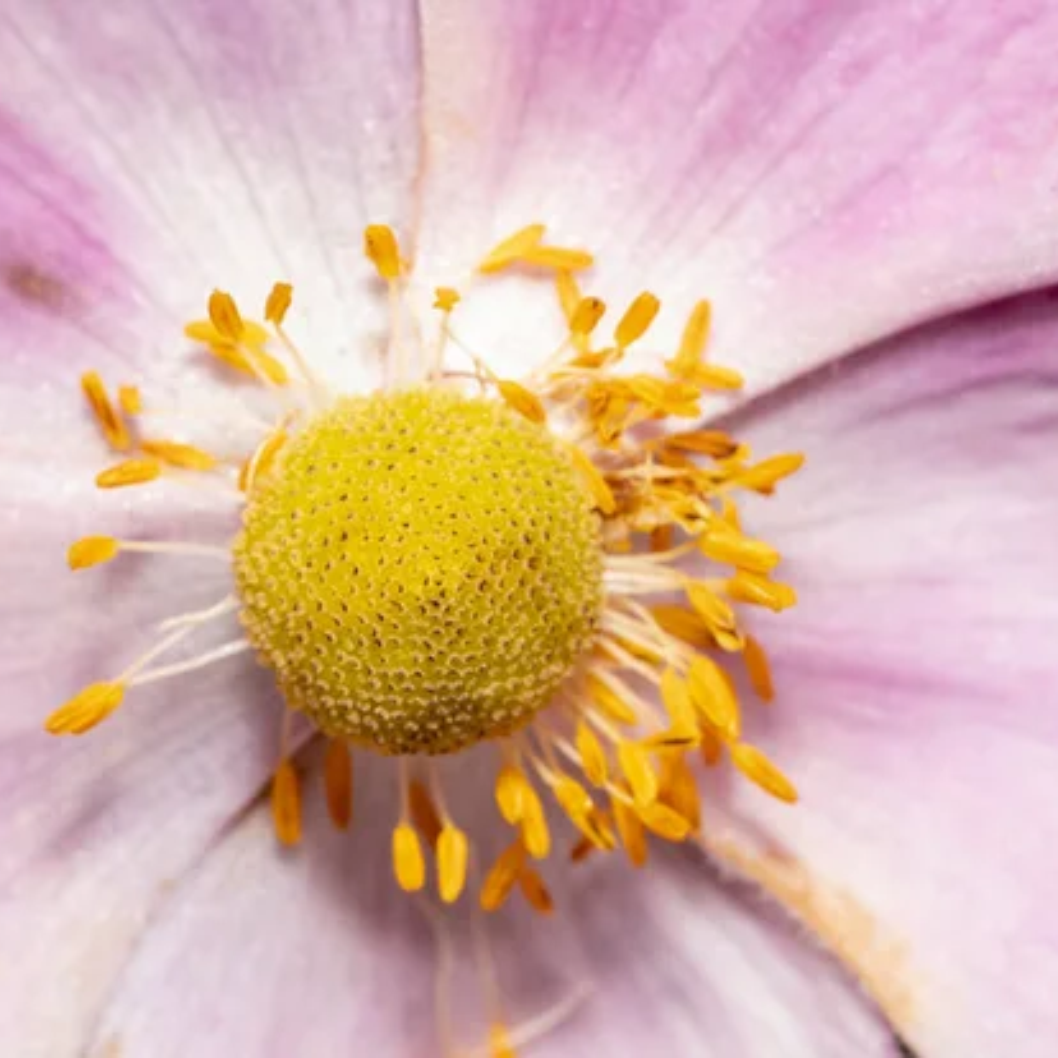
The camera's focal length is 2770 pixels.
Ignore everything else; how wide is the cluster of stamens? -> About 1.6 centimeters
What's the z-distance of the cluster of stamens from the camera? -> About 5.7 centimeters
